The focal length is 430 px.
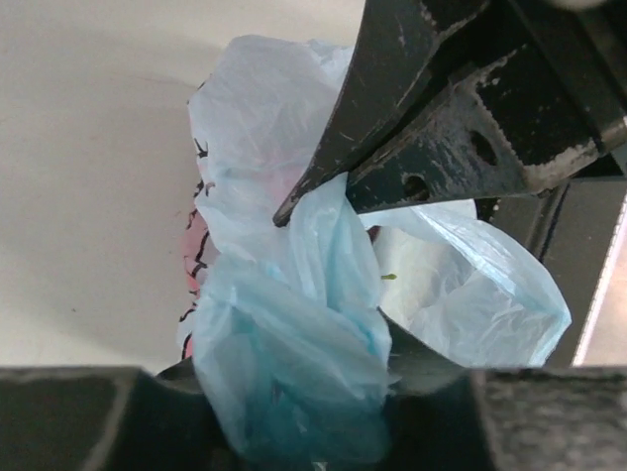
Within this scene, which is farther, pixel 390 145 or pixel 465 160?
pixel 390 145

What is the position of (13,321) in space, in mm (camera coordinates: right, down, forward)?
(-270, 78, 385)

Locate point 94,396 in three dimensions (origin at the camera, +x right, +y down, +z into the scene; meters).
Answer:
(-0.017, 0.012, 0.033)

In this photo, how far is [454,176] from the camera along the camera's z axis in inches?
3.61

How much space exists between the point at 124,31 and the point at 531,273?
41.2cm

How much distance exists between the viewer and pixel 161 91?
0.41 meters

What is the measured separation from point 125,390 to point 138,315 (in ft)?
1.27

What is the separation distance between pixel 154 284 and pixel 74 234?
0.09 meters

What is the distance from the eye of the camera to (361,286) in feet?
0.36

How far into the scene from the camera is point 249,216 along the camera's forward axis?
175 mm

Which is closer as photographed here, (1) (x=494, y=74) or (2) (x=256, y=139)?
(1) (x=494, y=74)

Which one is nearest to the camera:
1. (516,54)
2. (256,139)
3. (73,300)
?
(516,54)

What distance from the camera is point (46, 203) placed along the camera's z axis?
39.4 centimetres

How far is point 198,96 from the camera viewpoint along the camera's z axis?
0.20m

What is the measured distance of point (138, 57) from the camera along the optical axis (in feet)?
1.33

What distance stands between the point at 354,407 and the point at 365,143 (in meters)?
0.07

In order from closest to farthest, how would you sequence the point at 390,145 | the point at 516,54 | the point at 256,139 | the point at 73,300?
the point at 516,54
the point at 390,145
the point at 256,139
the point at 73,300

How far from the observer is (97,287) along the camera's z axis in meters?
0.39

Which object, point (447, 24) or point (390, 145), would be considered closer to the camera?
point (447, 24)

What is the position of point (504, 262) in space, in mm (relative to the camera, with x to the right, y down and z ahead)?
(91, 13, 201)

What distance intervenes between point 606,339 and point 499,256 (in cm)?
29.1

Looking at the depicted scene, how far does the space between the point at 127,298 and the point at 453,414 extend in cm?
40.0

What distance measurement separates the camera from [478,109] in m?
0.07
